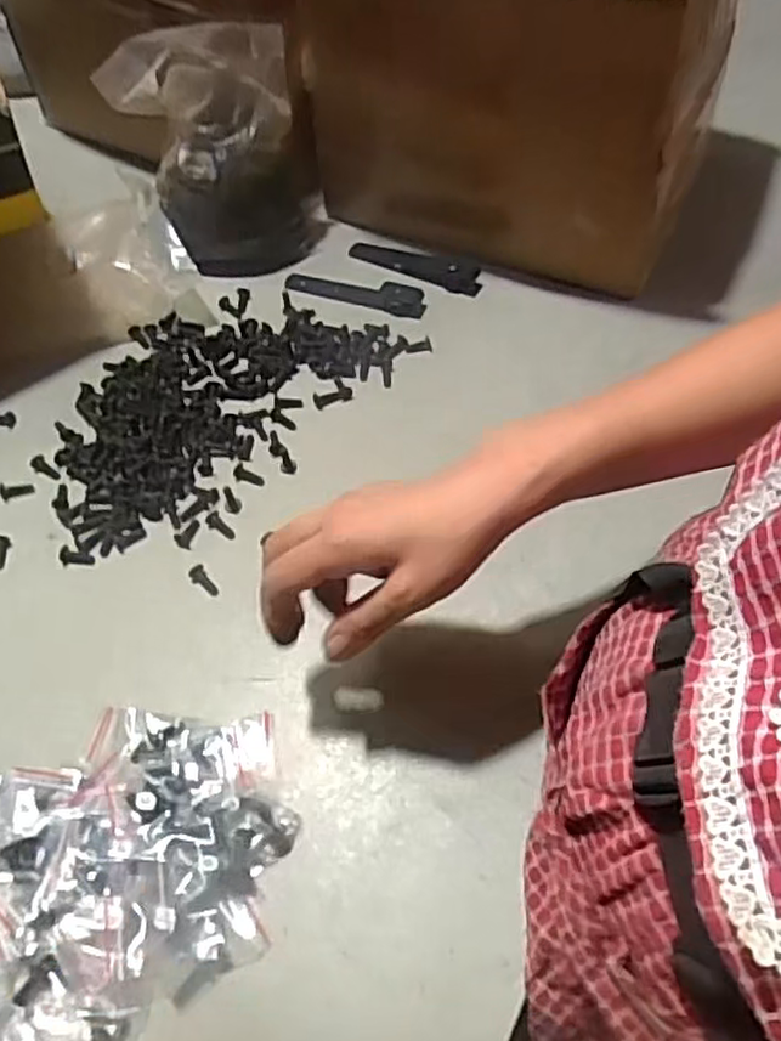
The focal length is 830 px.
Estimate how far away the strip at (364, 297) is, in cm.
71.7
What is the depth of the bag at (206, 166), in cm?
69.9
